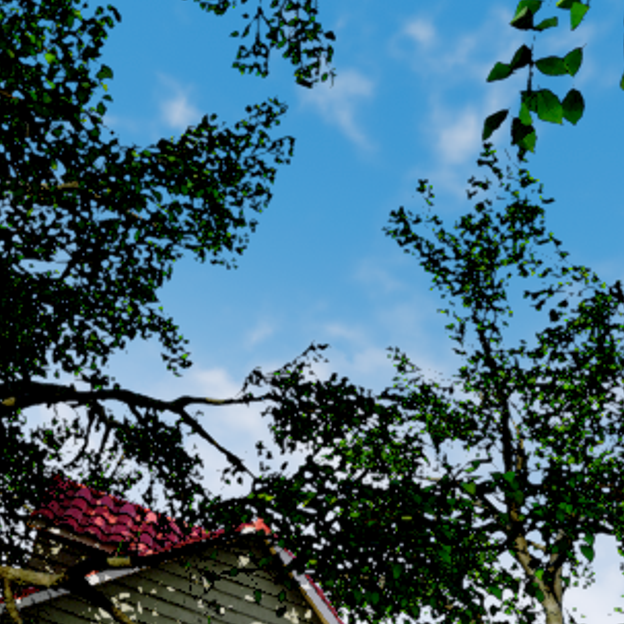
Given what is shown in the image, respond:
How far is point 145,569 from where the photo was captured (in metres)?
11.6

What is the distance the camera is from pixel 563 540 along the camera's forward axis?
489 cm

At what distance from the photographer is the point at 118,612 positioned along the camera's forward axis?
18.5ft

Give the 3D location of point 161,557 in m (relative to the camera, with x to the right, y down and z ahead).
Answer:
(-1.37, 2.21, 5.61)

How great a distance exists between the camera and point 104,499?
1315 cm

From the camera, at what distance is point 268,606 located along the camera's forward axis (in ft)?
39.8

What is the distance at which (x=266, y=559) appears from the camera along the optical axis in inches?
189

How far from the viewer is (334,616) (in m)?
12.6

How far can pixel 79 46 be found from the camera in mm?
12324

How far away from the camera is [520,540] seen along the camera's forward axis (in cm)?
3468
